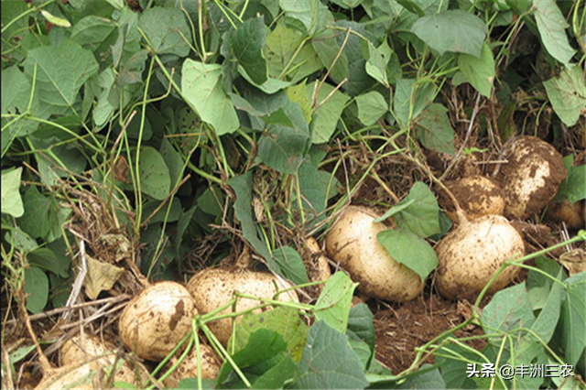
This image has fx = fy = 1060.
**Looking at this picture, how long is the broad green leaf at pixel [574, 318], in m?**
~0.119 meters

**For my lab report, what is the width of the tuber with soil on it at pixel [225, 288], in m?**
~0.125 meters

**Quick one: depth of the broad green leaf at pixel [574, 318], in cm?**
~139.2 centimeters

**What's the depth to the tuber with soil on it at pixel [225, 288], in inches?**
~52.2 inches

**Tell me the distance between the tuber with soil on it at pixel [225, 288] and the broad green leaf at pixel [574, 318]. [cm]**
~46.3 centimeters

